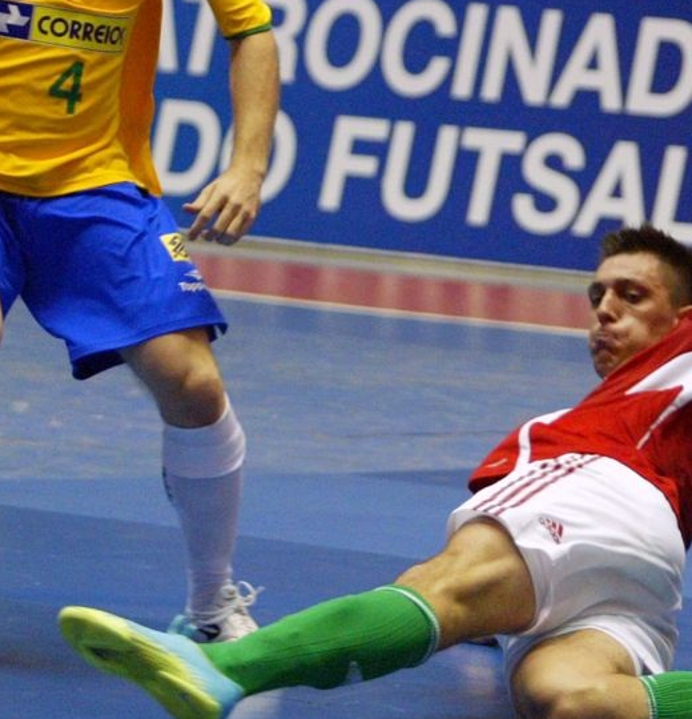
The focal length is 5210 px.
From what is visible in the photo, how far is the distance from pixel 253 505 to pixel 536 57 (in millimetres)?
11286

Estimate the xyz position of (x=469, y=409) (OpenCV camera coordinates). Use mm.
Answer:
(453, 183, 19162)

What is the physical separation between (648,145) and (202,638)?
14.5m

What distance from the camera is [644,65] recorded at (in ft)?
84.8

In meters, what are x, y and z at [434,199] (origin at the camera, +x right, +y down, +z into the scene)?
(0.45, -0.82, 26.55)

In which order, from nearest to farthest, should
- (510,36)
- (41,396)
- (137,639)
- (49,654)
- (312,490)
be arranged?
(137,639) < (49,654) < (312,490) < (41,396) < (510,36)

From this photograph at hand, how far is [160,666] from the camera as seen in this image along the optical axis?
9.56m

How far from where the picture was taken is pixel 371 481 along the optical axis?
1633cm

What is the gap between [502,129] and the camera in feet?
86.4

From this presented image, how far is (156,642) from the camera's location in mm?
9552

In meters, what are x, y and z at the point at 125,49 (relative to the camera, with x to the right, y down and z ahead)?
(-0.51, -0.71, 11.94)

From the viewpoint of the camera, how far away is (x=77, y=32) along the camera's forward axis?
11.7m

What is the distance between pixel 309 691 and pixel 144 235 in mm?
1195

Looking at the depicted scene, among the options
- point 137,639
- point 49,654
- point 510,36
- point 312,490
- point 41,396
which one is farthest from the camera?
point 510,36

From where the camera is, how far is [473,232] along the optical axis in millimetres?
26373

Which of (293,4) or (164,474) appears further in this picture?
(293,4)

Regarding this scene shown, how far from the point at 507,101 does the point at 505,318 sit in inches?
104

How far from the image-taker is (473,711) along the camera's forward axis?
35.6ft

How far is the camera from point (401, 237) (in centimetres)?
2668

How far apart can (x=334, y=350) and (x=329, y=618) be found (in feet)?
38.4

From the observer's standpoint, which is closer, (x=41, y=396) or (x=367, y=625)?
(x=367, y=625)

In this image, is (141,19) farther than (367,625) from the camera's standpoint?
Yes

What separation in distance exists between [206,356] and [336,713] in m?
1.09
